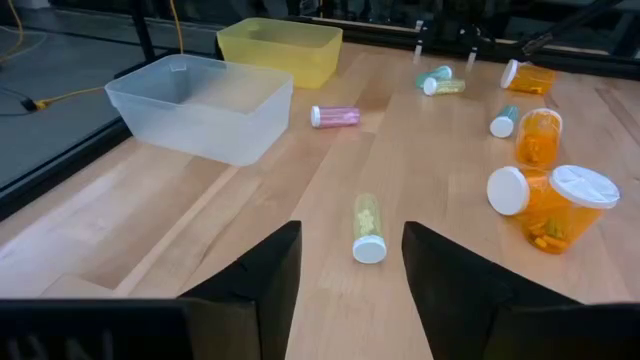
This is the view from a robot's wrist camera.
How far is the white cap located at (585, 186) from my fingertips, in inches? A rough figure will do.
Answer: 9
